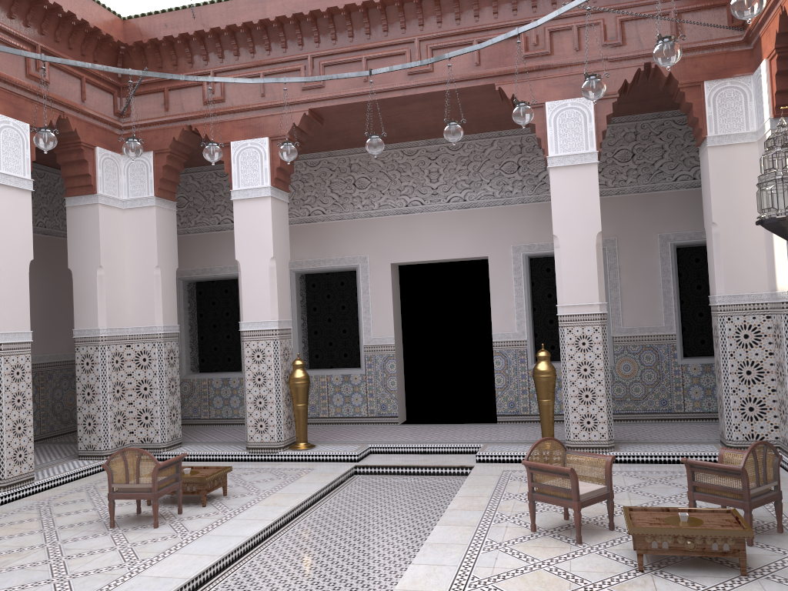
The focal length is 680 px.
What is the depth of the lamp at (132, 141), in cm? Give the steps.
Opposite edges: (130, 75), (130, 160)
Physical size ≈ 33.8 cm
Size in pixels = 160 - 75 = 85 px
Depth = focal length · physical size / size in pixels = 680 · 33.8 / 85 = 270.4 cm
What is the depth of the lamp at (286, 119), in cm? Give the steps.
Opposite edges: (285, 83), (281, 159)
Physical size ≈ 32.1 cm
Size in pixels = √((285 - 281)² + (159 - 83)²) = 76 px
Depth = focal length · physical size / size in pixels = 680 · 32.1 / 76 = 287.2 cm
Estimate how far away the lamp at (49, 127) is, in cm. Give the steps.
Opposite edges: (40, 61), (52, 149)
Physical size ≈ 33.3 cm
Size in pixels = √((52 - 40)² + (149 - 61)²) = 89 px
Depth = focal length · physical size / size in pixels = 680 · 33.3 / 89 = 254.4 cm
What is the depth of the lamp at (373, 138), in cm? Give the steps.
Opposite edges: (371, 73), (371, 155)
Physical size ≈ 34.2 cm
Size in pixels = 155 - 73 = 82 px
Depth = focal length · physical size / size in pixels = 680 · 34.2 / 82 = 283.6 cm
